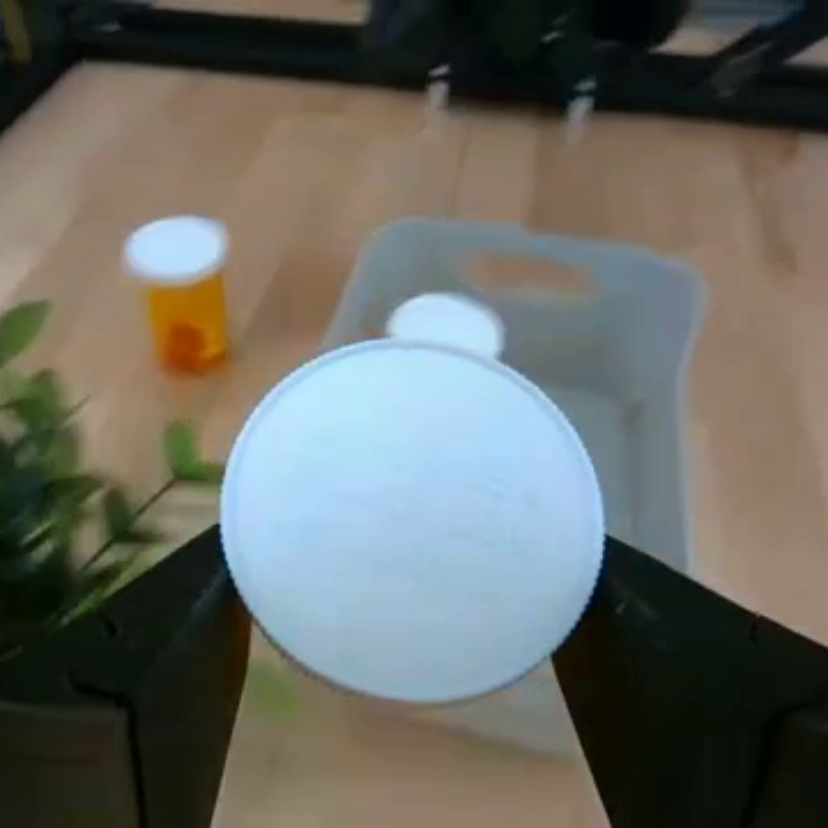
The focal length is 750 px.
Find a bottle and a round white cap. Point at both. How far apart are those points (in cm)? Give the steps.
Bottle: pixel (178, 244), depth ≈ 33.3 cm
Round white cap: pixel (415, 530), depth ≈ 7.0 cm
Gap in the image plane ≈ 11.2 cm
Depth gap = 33.3 − 7.0 = 26.3 cm
Straight-line distance = √(gap in the image plane² + depth gap²) = √(11.2² + 26.3²) = 28.6 cm
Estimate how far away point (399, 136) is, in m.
0.509
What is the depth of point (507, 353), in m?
0.333
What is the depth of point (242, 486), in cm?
7.4
